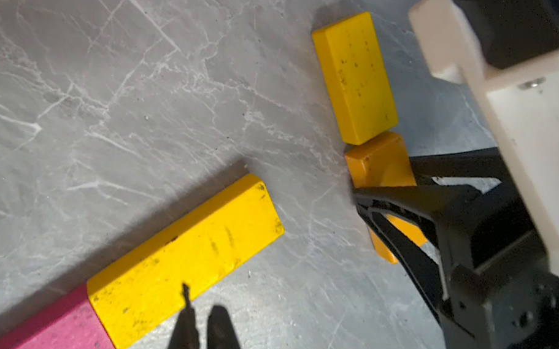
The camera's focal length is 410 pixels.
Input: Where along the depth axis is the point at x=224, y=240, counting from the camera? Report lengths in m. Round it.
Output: It's roughly 0.20 m from the lens.
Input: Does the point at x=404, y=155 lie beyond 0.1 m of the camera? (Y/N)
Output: Y
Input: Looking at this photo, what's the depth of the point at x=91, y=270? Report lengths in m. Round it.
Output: The depth is 0.19 m.
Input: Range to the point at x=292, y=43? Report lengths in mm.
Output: 211 mm or so.
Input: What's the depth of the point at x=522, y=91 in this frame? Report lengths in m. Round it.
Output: 0.14 m or so.
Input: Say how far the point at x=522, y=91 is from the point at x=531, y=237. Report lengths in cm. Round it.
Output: They're about 5 cm apart.
